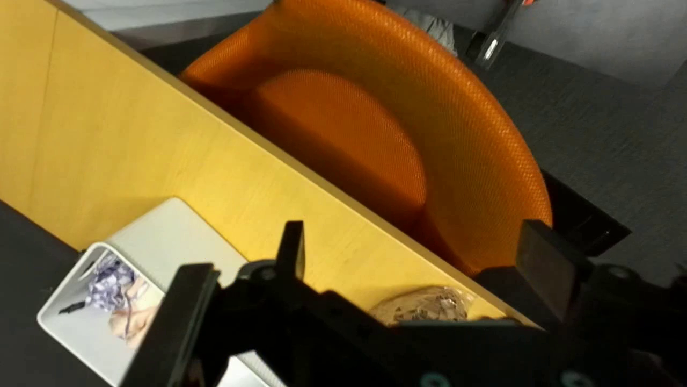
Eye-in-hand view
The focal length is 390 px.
How far is the spot at pixel <23, 192> from me, looking through this camera? A rough figure will do. -> Approximately 760 mm
Find which of the spot at pixel <511, 105> and the spot at pixel <273, 45> lies farther from the camera. -> The spot at pixel <511, 105>
which is deeper the spot at pixel <308, 57> or the spot at pixel <664, 91> -> The spot at pixel <664, 91>
Which has more distance from the camera: the spot at pixel <657, 219> or the spot at pixel <390, 139>? -> The spot at pixel <657, 219>
